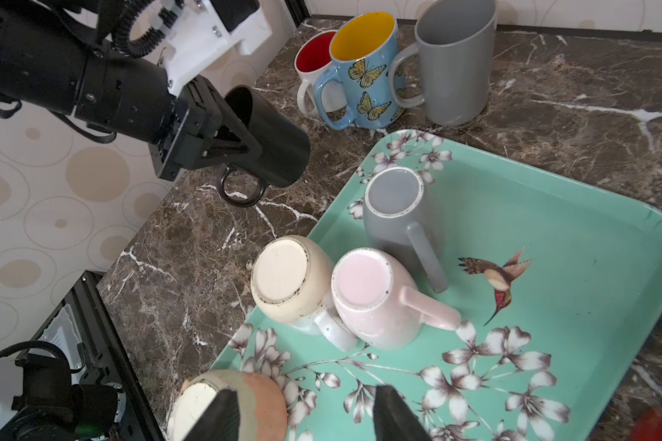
If pixel rows were numbered from the bottom of the photo upward, which of the black mug @ (276, 165) or the cream mug @ (293, 267) would sit on a higher-numbered row?
1. the cream mug 2. the black mug
Answer:
2. the black mug
Suppose the grey cup @ (404, 225) is pushed on its left side, camera view. Does it slide toward the black mug @ (276, 165)?
1. no 2. yes
Answer:
1. no
If I nudge the cream mug @ (293, 267) away from the grey cup @ (404, 225), which way does it travel in the photo, right or left?
1. right 2. left
Answer:
2. left
